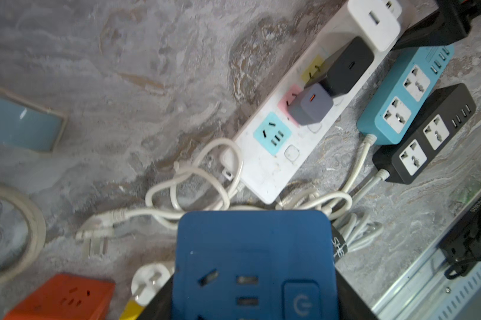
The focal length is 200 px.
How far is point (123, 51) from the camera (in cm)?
21.5
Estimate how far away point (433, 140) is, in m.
0.271
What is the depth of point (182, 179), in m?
0.208
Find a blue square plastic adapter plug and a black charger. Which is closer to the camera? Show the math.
Blue square plastic adapter plug: at (254, 278), depth ≈ 6.7 cm
Black charger: at (341, 70), depth ≈ 18.3 cm
Depths: 6.7 < 18.3
Answer: blue square plastic adapter plug
